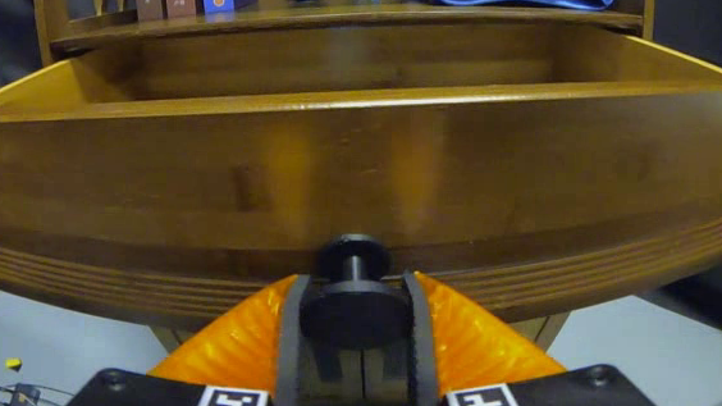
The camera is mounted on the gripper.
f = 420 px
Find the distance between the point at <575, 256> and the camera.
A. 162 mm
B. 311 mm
A
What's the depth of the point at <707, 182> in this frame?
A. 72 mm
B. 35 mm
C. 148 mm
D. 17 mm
C
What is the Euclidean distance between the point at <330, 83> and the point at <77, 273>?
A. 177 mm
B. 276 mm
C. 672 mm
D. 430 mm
B
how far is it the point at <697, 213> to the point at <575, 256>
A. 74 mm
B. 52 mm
A
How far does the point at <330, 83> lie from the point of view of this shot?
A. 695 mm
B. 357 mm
B
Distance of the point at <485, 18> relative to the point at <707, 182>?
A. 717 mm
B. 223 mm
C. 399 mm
B
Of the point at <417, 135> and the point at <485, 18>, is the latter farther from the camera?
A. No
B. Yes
B
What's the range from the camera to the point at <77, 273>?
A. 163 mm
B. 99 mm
A
